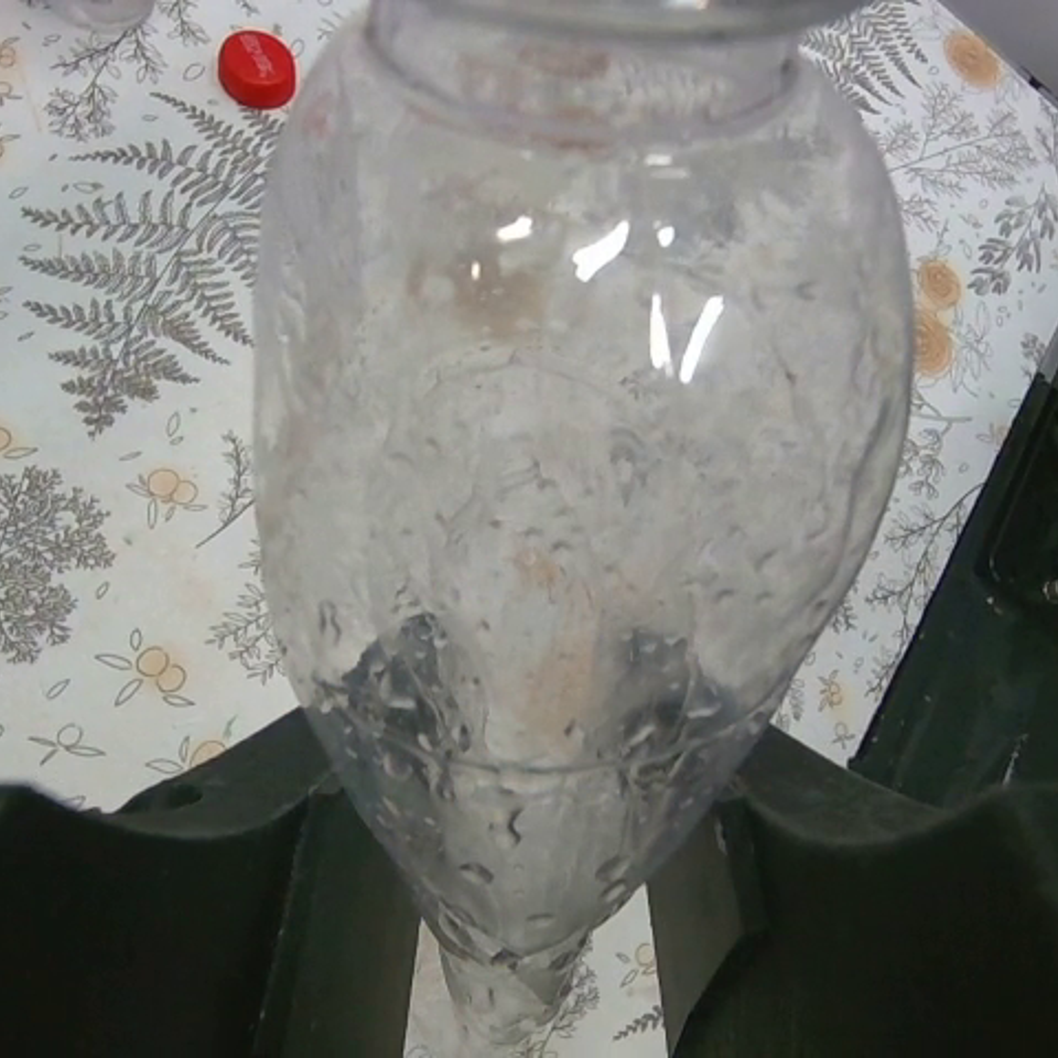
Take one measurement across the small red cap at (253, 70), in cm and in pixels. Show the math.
Actual size ≈ 2.9 cm
Opposite edges: (219, 70), (294, 70)
Size in the image = 294 − 219 = 75 px
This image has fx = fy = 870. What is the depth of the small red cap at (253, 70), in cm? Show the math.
Distance from the camera = focal length × actual size ÷ size in the image = 870 × 2.9 ÷ 75 = 33.6 cm
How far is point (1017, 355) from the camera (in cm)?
44.8
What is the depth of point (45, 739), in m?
0.259
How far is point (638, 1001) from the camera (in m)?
0.293
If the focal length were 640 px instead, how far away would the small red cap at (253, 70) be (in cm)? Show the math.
Distance from the camera = focal length × actual size ÷ size in the image = 640 × 2.9 ÷ 75 = 24.7 cm
